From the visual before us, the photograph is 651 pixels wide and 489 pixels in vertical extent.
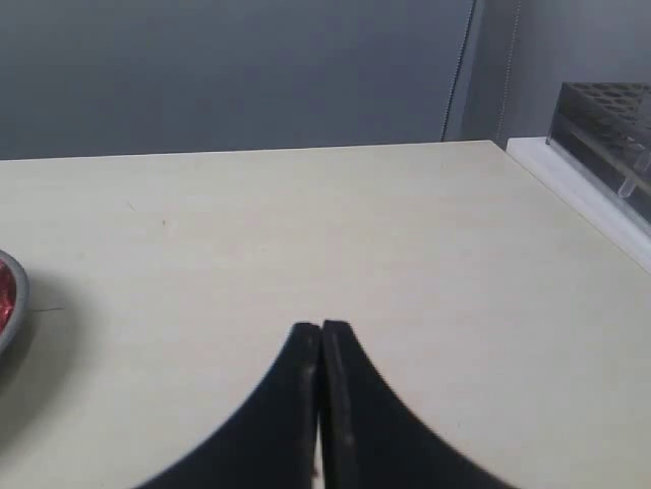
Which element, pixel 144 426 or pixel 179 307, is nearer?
pixel 144 426

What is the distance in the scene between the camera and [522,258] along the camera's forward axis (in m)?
0.48

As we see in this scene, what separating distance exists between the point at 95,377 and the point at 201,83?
0.61m

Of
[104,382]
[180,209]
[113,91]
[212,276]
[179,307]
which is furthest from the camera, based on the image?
[113,91]

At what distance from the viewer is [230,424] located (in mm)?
74

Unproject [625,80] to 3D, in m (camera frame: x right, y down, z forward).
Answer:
(0.438, -0.207, 0.736)

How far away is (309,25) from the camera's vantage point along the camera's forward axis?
847 millimetres

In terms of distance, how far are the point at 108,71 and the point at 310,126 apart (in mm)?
350

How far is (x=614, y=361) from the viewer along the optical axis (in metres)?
0.37

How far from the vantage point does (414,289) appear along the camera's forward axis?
0.43 meters

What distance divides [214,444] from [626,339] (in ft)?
1.35

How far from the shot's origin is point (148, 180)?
1.928 feet

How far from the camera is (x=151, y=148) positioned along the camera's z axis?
88.7 cm

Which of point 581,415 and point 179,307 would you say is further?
point 179,307

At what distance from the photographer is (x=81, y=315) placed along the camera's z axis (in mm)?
398

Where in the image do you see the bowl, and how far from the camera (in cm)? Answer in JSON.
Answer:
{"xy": [15, 307], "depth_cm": 34.5}

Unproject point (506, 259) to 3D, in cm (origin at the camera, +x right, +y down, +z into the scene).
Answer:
(17.2, 3.4, 47.5)

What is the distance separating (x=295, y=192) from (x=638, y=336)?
35.4cm

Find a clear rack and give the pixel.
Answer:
(610, 122)
